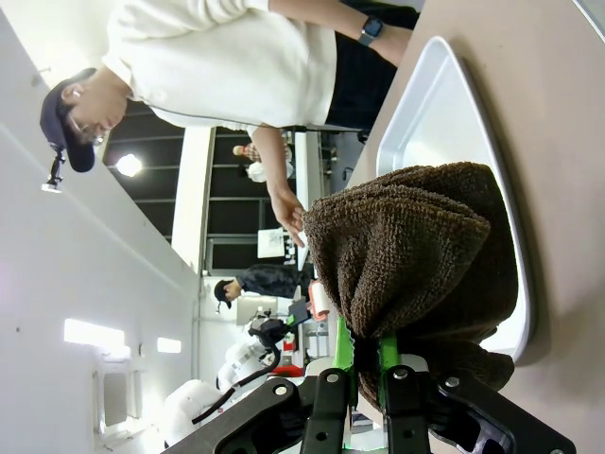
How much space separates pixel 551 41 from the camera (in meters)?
0.177

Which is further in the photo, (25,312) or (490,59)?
(25,312)

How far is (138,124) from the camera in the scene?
591.0 centimetres

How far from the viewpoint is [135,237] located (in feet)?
11.487

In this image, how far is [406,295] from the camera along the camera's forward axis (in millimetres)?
115

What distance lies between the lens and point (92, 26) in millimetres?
2540

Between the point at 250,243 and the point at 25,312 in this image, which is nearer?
the point at 25,312

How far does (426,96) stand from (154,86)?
569 millimetres

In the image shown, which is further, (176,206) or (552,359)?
(176,206)

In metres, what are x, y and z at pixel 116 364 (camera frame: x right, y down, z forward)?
(-1.652, 1.160, 2.714)

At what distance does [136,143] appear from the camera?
231.89 inches

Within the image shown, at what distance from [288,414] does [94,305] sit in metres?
2.930

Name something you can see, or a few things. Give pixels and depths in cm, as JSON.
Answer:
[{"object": "folded brown cloth", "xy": [416, 255], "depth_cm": 10.9}]

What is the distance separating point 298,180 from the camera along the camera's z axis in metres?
2.317

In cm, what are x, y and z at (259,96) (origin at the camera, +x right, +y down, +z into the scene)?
(-8.4, -31.1, 71.9)

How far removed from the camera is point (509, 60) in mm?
235

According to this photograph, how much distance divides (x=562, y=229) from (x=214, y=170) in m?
6.571

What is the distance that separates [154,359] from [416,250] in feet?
13.779
